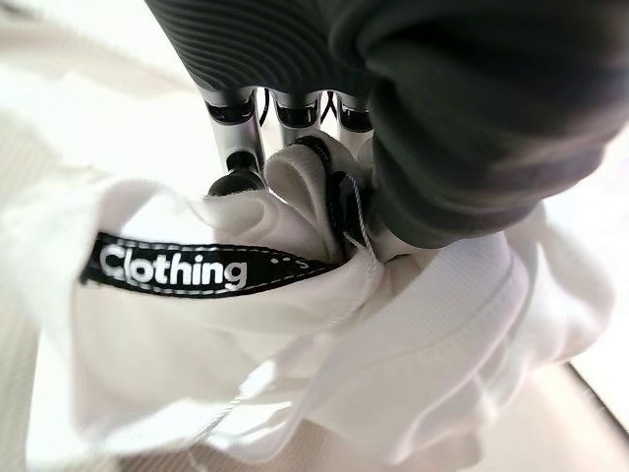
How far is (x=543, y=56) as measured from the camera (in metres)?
0.038

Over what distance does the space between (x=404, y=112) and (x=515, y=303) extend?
0.229ft

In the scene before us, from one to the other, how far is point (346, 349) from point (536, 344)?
89 millimetres

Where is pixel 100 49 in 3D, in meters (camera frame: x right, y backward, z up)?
(-0.213, -0.287, 0.195)

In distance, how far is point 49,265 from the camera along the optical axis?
10.7 centimetres

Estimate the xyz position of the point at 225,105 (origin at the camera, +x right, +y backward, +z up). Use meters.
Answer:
(-0.032, -0.098, 0.048)

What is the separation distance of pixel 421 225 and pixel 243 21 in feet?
0.184

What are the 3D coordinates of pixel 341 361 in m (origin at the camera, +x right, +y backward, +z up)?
(0.006, -0.104, -0.036)

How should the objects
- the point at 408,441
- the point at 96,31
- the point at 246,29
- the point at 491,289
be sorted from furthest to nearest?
the point at 96,31
the point at 408,441
the point at 491,289
the point at 246,29

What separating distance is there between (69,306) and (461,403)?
15.2cm

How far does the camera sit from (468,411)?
0.125m

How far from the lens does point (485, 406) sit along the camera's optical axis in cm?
12.5

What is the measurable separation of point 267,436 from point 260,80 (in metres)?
0.126

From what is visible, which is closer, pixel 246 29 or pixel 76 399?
pixel 246 29

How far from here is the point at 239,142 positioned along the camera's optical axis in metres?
0.109

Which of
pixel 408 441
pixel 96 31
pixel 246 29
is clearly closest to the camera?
pixel 246 29

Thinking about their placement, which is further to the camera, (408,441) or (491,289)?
(408,441)

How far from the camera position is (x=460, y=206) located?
61 millimetres

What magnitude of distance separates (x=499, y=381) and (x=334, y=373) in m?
0.075

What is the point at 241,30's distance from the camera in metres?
0.062

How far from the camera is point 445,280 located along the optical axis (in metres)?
0.092

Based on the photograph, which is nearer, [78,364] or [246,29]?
[246,29]

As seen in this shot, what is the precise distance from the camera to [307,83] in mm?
72
